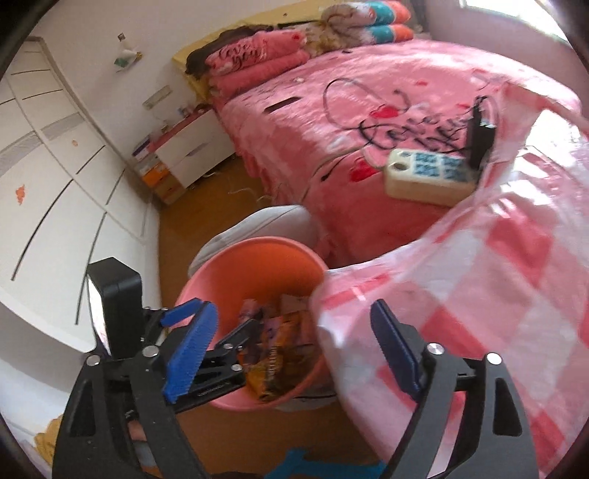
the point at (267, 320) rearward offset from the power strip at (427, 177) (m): 0.115
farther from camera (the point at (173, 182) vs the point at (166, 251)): point at (173, 182)
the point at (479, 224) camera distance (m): 0.123
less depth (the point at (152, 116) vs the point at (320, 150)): point at (320, 150)
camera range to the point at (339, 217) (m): 0.374
